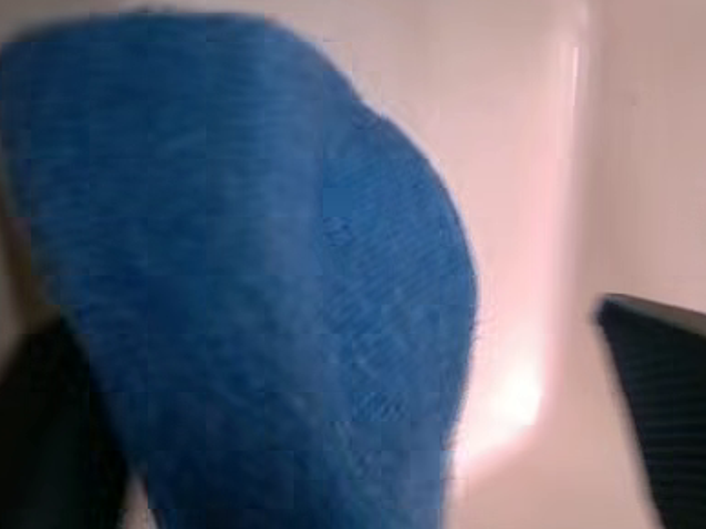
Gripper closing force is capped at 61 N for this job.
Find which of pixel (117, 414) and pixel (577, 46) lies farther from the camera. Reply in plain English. I'd go with pixel (577, 46).
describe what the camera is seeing A blurry close-up of a soft blue fabric item against a shiny pale pinkish surface, with dark gripper fingers at the left and right edges.
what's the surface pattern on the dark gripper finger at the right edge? fine parallel ridges
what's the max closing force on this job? The closing force is capped at 61 N.
